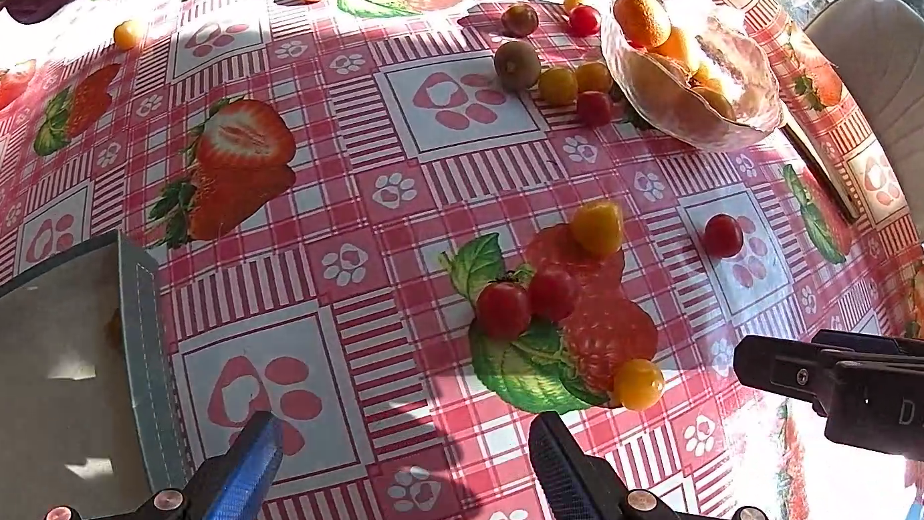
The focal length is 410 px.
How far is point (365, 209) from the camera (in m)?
0.18
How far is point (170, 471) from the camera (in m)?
0.13
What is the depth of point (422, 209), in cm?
17.9
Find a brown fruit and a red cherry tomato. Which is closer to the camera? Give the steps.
Brown fruit: at (518, 66), depth ≈ 18.2 cm
Red cherry tomato: at (503, 305), depth ≈ 14.9 cm
Depths: 14.9 < 18.2
Closer to the camera: red cherry tomato
